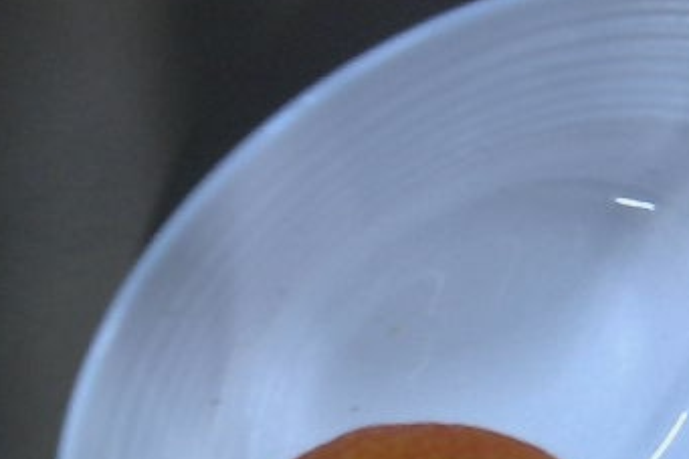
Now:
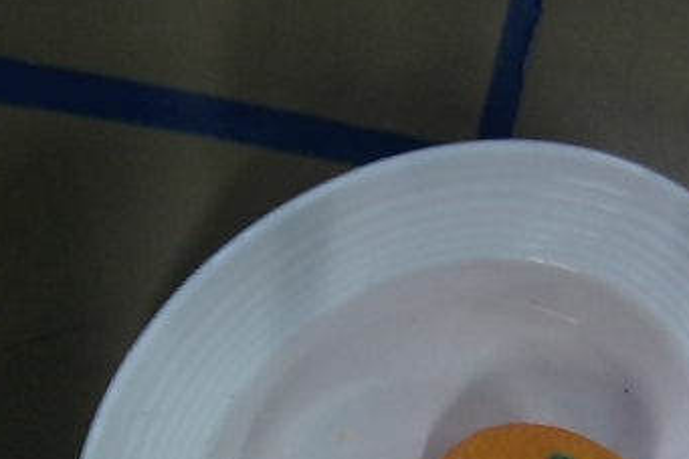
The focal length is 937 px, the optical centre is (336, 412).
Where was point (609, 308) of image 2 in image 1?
out of view
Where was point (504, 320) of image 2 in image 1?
[610, 193]
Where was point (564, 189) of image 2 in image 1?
out of view
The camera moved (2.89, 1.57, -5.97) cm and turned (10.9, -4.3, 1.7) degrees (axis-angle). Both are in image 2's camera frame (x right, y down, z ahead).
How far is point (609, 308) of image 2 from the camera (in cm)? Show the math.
Match in image 1: out of view, so can't triangulate
Estimated depth ≈ 27.1 cm
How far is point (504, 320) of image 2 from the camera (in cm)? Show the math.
Match in image 1: (610, 193)
Lens distortion: small
With the camera's turn undone = (610, 193) rotated by (-10.9, 4.3, -1.7) degrees = (676, 363)
Parallax in x = 676 − 504 = 172 px
Pixels from centre = 676 − 336 = 340 px
Depth = (focal length × move right − pixels from centre × move ahead) ÷ parallax = (937 × 2.89 − 340 × (-5.97)) ÷ 172 = (2707.93 − (-2029.8)) ÷ 172 = 4737.73 ÷ 172 = 27.5 cm
